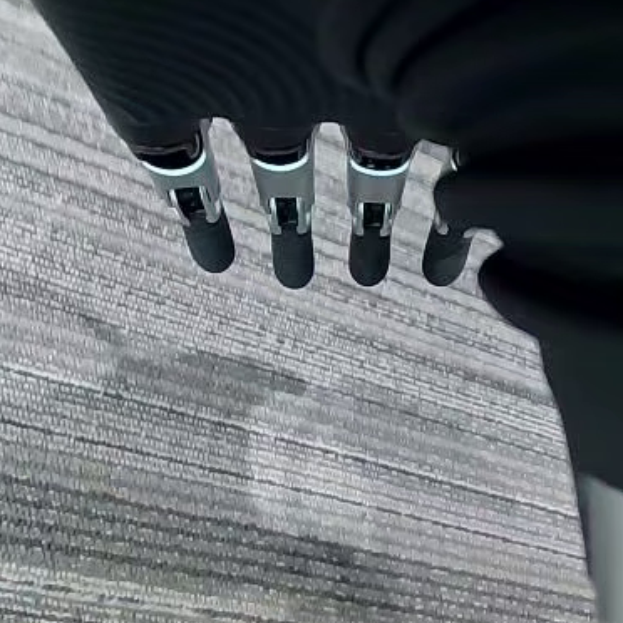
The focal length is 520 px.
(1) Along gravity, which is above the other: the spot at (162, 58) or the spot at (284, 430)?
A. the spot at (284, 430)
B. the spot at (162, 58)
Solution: B. the spot at (162, 58)
